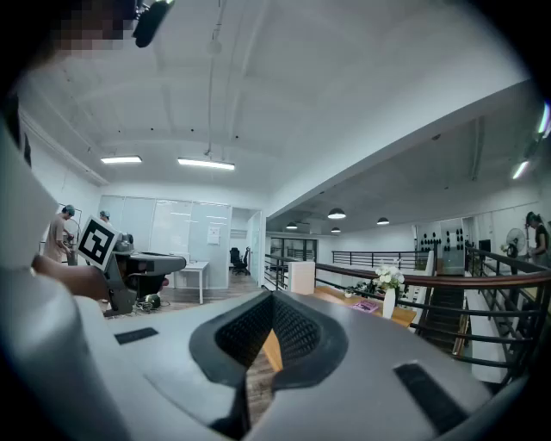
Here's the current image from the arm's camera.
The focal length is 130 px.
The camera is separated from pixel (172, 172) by 3.01 meters.
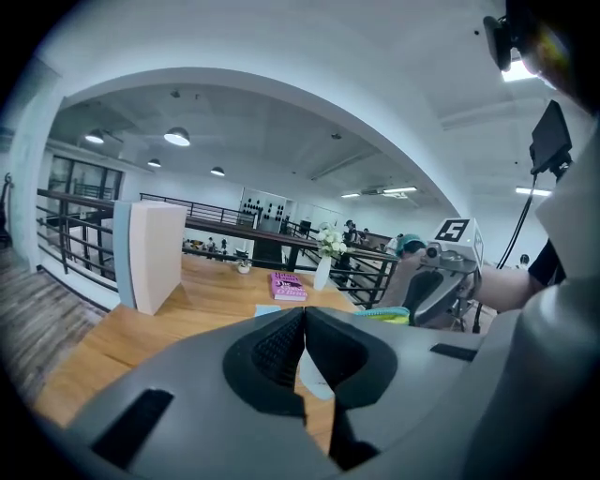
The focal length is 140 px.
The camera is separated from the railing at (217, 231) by 0.86 meters.
